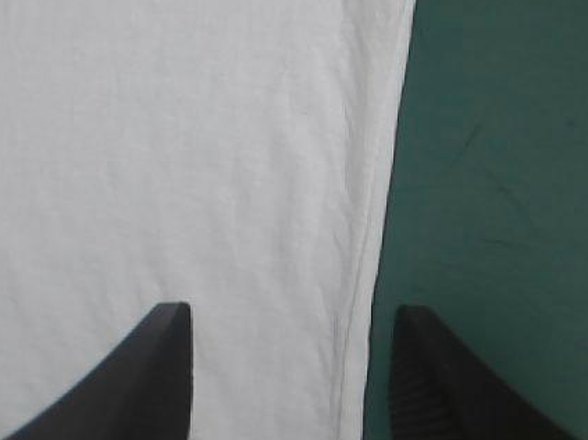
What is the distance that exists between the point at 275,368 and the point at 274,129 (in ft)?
0.330

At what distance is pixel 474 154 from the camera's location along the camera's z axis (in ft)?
0.927

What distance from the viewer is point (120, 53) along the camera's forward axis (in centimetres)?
32.4

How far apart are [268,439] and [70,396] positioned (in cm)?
20.0

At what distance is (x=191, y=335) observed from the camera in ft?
0.410

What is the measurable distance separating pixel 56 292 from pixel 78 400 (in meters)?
0.234

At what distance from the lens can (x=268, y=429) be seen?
27.7 centimetres

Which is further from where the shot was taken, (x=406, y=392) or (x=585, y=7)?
(x=585, y=7)

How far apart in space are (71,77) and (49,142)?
0.034 m

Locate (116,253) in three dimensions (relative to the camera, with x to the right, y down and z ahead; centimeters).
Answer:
(-7.9, 1.5, 30.5)

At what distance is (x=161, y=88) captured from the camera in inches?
12.41

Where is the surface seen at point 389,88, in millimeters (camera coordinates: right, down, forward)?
(41, -56, 289)

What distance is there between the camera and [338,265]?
0.285m

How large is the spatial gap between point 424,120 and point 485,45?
0.041 meters

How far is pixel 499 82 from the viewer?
28.5 cm

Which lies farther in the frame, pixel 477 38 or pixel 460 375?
pixel 477 38

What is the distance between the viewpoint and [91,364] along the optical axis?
0.298 m

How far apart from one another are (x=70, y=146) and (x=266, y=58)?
10.1 centimetres

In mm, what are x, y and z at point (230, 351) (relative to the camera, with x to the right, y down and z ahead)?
(-26, 54, 284)

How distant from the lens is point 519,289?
270 mm

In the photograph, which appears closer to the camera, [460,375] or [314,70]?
[460,375]
